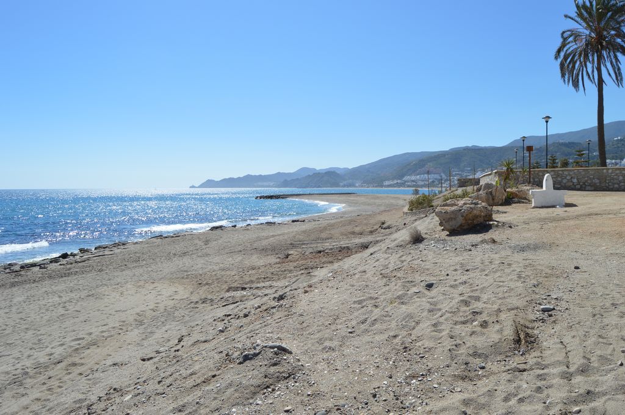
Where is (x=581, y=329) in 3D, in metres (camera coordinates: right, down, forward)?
(3.00, 1.36, 4.10)

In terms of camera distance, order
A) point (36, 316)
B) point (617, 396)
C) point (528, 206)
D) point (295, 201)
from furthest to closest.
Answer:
1. point (295, 201)
2. point (528, 206)
3. point (36, 316)
4. point (617, 396)

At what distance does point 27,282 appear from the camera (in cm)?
1312

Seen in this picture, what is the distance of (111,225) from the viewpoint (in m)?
35.8

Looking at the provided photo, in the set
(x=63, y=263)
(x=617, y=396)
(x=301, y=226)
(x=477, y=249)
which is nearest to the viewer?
(x=617, y=396)

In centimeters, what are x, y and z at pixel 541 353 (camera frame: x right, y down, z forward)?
(239, 152, 383)

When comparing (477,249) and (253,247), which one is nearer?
(477,249)

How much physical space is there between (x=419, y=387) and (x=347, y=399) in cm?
72

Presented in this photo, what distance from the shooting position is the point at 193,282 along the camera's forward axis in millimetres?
11406

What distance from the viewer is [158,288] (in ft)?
36.4

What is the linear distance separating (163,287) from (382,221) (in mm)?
11542

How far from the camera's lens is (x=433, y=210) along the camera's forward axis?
50.8ft

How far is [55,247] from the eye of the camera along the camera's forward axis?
22.8m

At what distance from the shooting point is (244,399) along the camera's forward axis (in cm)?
385

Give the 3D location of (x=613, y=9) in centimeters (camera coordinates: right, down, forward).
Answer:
(1775, -1167, 2167)

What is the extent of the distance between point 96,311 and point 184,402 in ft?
21.5

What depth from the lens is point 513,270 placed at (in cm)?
593

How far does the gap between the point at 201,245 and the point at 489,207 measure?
14088 mm

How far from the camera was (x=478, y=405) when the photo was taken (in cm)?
328

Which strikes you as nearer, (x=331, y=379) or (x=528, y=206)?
(x=331, y=379)

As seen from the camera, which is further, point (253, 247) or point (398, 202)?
point (398, 202)

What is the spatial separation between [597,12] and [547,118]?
21.3 feet

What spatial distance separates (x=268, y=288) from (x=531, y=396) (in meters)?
6.53
